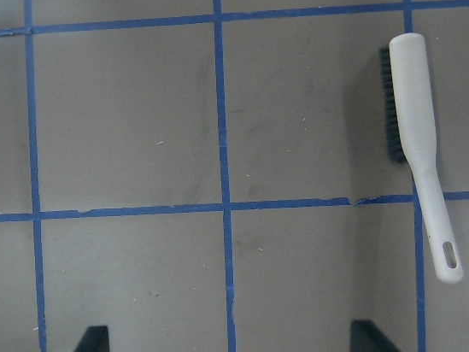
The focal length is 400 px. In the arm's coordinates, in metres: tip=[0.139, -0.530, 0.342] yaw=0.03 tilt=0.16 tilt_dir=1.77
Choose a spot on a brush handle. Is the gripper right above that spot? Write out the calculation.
Brush handle: pixel (407, 47)
Going straight down, the gripper lands at: (217, 248)
Offset right in the picture ≈ 0.214 m
Offset up in the picture ≈ 0.224 m
Picture right, in the arm's axes = (cos(yaw), sin(yaw)) = (cos(0.03), sin(0.03)) = (1.000, 0.030)
Picture up, in the arm's axes = (-sin(yaw), cos(yaw)) = (-0.030, 1.000)
Move = offset right × picture right + offset up × picture up = 0.214 × (1.000, 0.030) + 0.224 × (-0.030, 1.000) = (0.207, 0.230) m
Goal = tip + move = (0.139, -0.530) + (0.207, 0.230) = (0.346, -0.300) m
Distance to move = √(0.207² + 0.230²) = 0.309 m
Lined up (within 0.02 m)? 0.309 ≥ 0.02, so no
